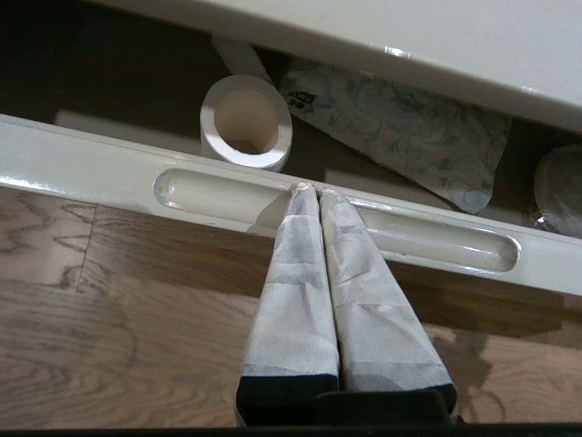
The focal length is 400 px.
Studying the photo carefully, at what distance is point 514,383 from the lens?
79.8 centimetres

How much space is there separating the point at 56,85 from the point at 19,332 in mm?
500

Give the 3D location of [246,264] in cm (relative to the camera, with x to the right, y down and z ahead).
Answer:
(-8.2, 8.3, 71.7)

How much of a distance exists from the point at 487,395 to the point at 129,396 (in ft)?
2.231

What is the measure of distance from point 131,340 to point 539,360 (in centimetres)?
80.5

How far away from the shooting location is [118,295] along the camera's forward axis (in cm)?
66.8

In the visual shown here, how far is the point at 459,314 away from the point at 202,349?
505mm

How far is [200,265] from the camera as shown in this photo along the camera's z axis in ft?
2.303

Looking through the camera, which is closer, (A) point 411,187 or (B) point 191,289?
(A) point 411,187

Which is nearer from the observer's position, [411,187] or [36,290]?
[411,187]

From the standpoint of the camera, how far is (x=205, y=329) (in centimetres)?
69.1

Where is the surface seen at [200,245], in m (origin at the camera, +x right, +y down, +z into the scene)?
(-0.163, 0.049, 0.706)

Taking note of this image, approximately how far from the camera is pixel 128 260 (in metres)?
0.678

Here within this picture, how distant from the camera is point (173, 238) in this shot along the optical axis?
0.692 meters

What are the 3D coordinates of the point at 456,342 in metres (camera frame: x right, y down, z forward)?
(0.328, 0.245, 0.783)

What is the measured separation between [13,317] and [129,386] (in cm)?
22.2

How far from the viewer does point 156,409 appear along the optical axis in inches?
25.99

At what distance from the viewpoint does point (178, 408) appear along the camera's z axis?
66.7 centimetres

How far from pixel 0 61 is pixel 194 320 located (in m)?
0.492

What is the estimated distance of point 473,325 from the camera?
793mm
